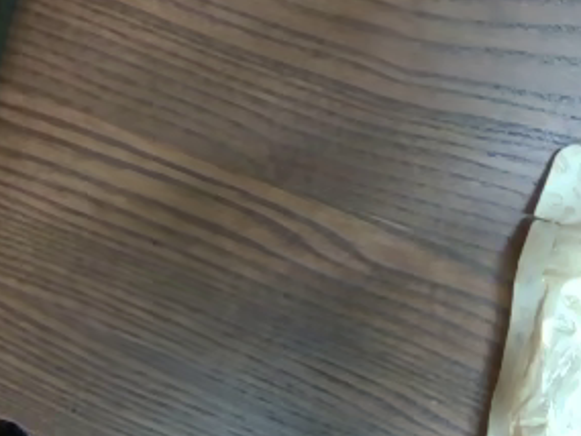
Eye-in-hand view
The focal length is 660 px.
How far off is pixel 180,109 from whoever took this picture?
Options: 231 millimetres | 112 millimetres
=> 231 millimetres
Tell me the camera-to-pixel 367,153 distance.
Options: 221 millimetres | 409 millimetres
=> 221 millimetres
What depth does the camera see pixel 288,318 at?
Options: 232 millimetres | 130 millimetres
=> 232 millimetres
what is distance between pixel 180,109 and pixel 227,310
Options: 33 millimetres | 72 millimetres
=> 72 millimetres
